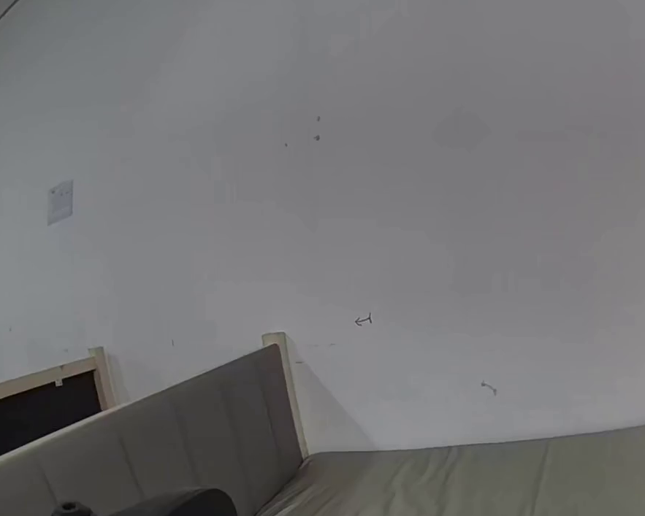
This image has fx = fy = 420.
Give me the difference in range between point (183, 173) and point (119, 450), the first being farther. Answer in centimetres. Approximately 79.1 cm.
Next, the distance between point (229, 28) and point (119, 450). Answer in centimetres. Approximately 133.7 cm.
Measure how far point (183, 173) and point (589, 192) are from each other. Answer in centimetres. Approximately 128.1 cm.
